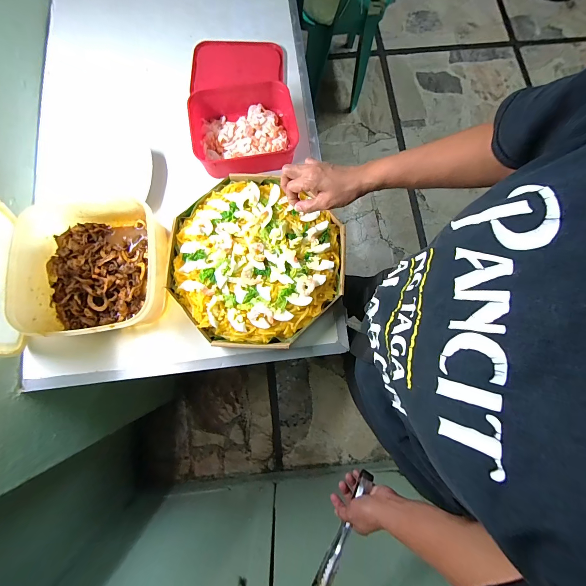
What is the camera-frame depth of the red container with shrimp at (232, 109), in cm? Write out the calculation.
Opposite edges: (189, 130), (298, 130)
Actual size across the line of sight ≈ 21.7 cm
Apparent size = 298 - 189 = 109 px
Focal length ≈ 290 px
Distance from the camera = focal length * actual size / apparent size = 290 * 21.7 / 109 = 57.7 cm
